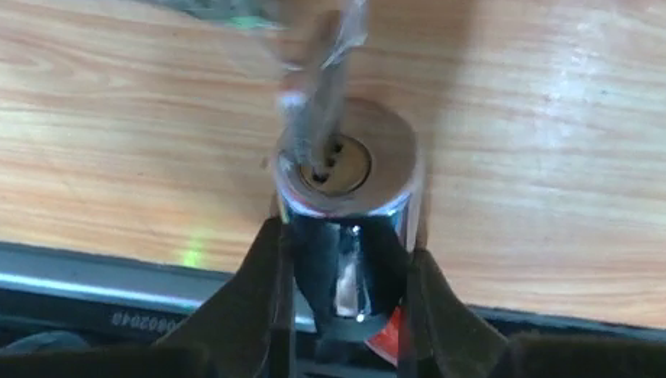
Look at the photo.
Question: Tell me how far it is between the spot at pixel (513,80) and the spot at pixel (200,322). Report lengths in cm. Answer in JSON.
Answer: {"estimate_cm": 6}

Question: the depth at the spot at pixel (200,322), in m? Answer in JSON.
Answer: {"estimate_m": 0.09}

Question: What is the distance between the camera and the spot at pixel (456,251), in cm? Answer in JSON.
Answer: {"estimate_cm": 15}

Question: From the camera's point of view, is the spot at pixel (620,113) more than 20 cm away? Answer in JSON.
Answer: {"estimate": false}

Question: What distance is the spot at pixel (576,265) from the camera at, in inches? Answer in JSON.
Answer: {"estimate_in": 6}

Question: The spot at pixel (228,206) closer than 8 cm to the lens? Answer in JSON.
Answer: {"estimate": false}

